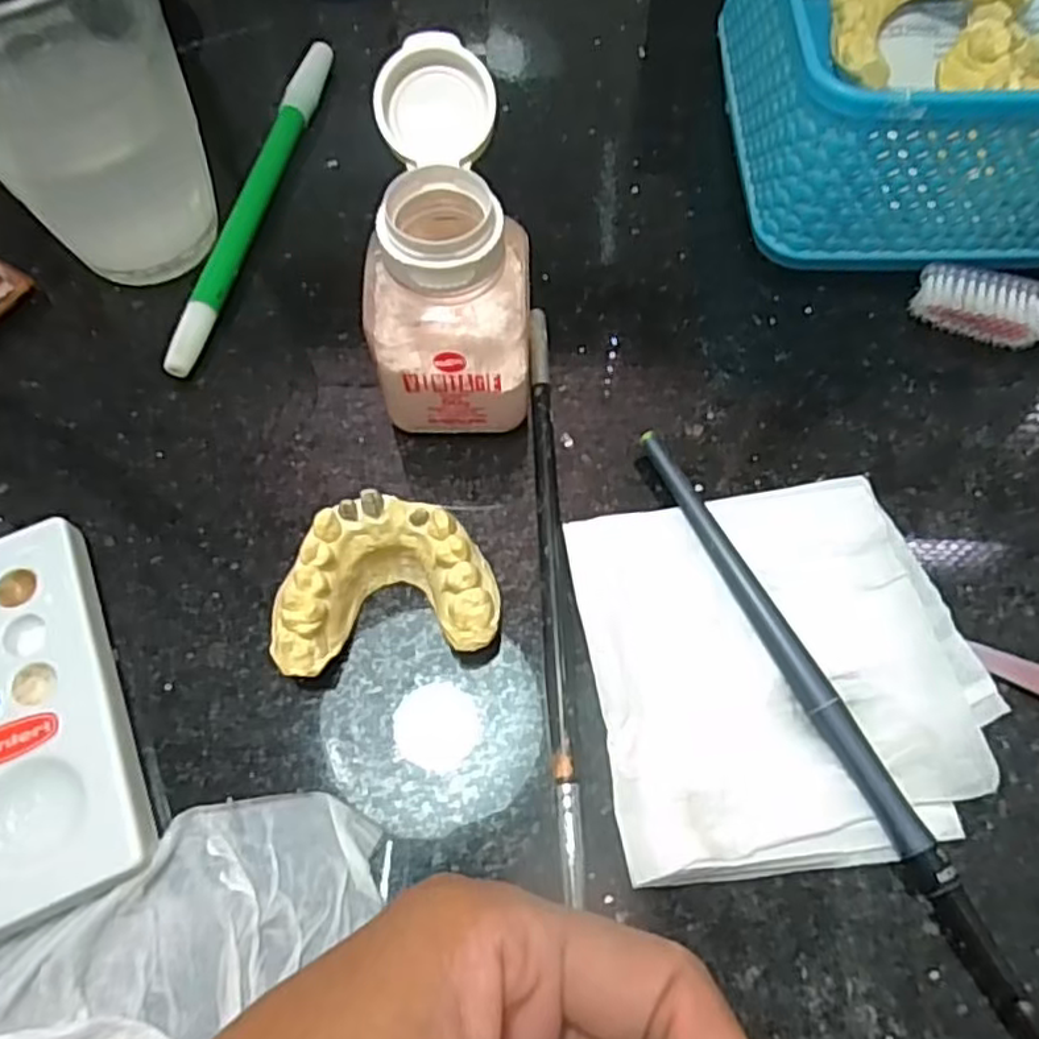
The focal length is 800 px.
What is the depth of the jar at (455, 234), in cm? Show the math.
Edge pixels: (445, 32), (445, 435)
Physical span across the line of sight ≈ 10.7 cm
Span in the image = 435 - 32 = 403 px
Distance from the camera = focal length × physical span / span in the image = 800 × 10.7 / 403 = 21.2 cm
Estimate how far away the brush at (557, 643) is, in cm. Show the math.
Edge pixels: (539, 308), (572, 908)
Physical span across the line of sight ≈ 16.1 cm
Span in the image = √((572 - 539)² + (908 - 308)²) = 601 px
Distance from the camera = focal length × physical span / span in the image = 800 × 16.1 / 601 = 21.4 cm
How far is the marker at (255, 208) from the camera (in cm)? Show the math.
Edge pixels: (327, 42), (172, 376)
Physical span across the line of sight ≈ 12.2 cm
Span in the image = √((327 - 172)² + (376 - 42)²) = 368 px
Distance from the camera = focal length × physical span / span in the image = 800 × 12.2 / 368 = 26.5 cm
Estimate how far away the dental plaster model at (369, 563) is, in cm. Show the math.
Edge pixels: (274, 596), (501, 596)
Physical span across the line of sight ≈ 5.7 cm
Span in the image = 501 - 274 = 227 px
Distance from the camera = focal length × physical span / span in the image = 800 × 5.7 / 227 = 20.1 cm
